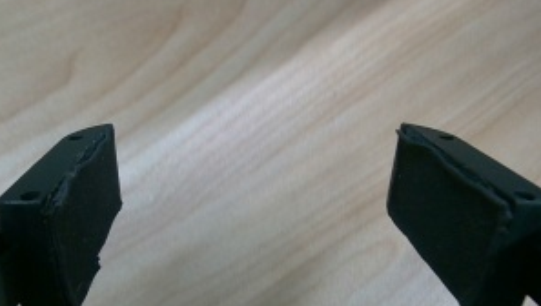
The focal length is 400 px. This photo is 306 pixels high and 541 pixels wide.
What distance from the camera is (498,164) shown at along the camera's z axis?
0.085m

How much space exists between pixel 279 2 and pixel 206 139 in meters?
0.079

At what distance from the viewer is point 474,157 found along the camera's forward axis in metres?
0.087

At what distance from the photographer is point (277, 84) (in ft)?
0.526

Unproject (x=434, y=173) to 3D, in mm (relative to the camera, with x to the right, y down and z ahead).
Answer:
(35, 5, 90)

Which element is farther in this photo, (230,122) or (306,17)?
(306,17)

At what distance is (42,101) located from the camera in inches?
5.47

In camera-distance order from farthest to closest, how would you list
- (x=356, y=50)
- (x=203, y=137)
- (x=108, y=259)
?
(x=356, y=50)
(x=203, y=137)
(x=108, y=259)

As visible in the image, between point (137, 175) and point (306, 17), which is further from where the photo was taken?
point (306, 17)

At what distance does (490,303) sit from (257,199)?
75 mm

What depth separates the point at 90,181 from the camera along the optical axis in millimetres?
81

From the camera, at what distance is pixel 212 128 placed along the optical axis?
146 mm

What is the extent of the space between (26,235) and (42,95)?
0.093 m

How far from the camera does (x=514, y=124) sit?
0.565 feet

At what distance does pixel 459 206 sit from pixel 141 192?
9.5cm

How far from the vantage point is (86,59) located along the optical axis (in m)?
0.150

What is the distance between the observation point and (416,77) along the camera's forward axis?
17.4 centimetres

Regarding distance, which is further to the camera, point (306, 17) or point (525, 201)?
point (306, 17)

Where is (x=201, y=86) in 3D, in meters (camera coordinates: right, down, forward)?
(-0.028, -0.026, 0.154)

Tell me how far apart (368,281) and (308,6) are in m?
0.122

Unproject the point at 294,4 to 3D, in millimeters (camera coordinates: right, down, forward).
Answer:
(10, -68, 183)

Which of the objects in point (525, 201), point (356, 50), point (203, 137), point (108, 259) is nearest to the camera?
point (525, 201)

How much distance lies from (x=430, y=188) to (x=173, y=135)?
0.088m
